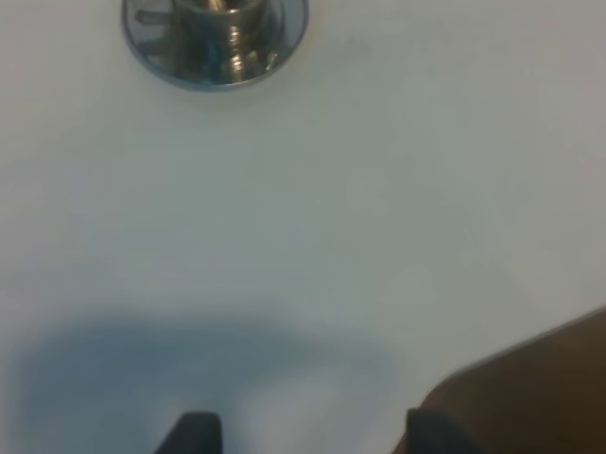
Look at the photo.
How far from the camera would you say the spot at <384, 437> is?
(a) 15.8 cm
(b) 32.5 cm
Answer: b
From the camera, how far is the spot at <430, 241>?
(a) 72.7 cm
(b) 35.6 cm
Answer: b
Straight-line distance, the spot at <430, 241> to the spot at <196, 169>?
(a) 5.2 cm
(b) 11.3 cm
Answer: b
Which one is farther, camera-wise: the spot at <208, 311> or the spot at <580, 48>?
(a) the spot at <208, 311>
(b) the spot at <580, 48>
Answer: b
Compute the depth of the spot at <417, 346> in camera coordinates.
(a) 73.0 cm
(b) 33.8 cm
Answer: b
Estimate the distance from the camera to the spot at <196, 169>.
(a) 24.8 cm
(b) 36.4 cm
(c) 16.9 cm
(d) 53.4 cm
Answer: b
